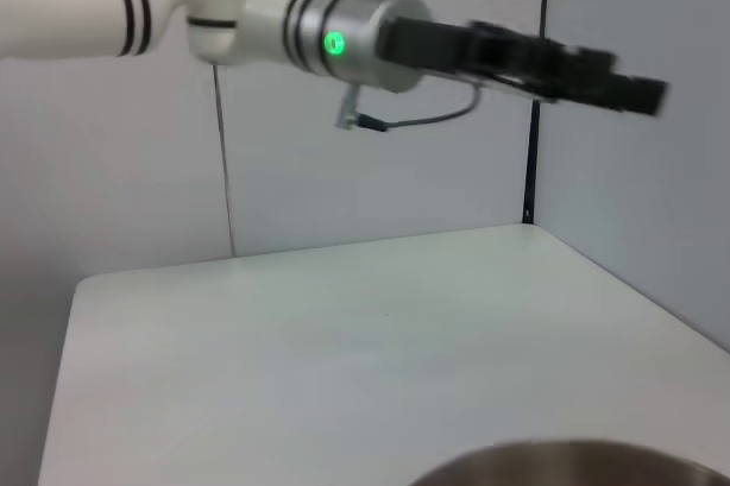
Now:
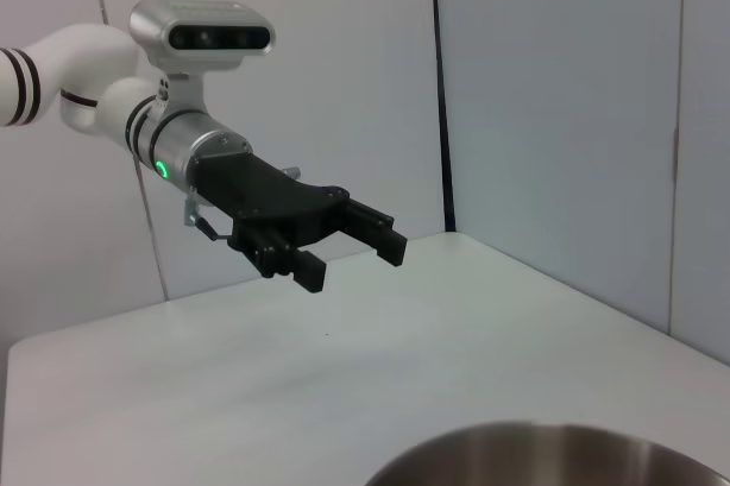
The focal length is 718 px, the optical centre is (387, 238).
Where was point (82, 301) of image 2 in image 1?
[152, 246]
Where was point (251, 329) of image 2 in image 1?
[312, 297]
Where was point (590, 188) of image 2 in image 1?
[689, 197]
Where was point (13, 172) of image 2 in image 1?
[99, 111]
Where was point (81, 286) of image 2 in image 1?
[152, 232]
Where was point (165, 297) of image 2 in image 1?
[233, 253]
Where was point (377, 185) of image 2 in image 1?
[458, 165]
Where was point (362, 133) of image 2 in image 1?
[449, 109]
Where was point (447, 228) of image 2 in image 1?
[524, 219]
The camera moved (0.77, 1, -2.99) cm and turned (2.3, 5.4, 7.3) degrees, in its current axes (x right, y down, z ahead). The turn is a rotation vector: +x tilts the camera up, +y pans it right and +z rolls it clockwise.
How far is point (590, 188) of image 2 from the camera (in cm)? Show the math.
Same point in image 1: (689, 197)
Lens distortion: small
With the camera's turn undone = (689, 197) rotated by (-2.3, -5.4, -7.3) degrees = (606, 194)
Parallax in x = 606 - 590 = 16 px
Pixels from centre = 606 - 387 = 219 px
Depth = (focal length × move right - pixels from centre × move ahead) / parallax = (718 × 0.77 - 219 × (-2.99)) / 16 = (552.86 - (-654.81)) / 16 = 1207.67 / 16 = 75.5 cm
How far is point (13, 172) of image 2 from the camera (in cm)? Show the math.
Same point in image 1: (99, 111)
Lens distortion: small
With the camera's turn undone = (99, 111) rotated by (-2.3, -5.4, -7.3) degrees = (6, 179)
Parallax in x = 6 - 13 = -7 px, too small to triangulate
Depth ≈ 80.1 cm
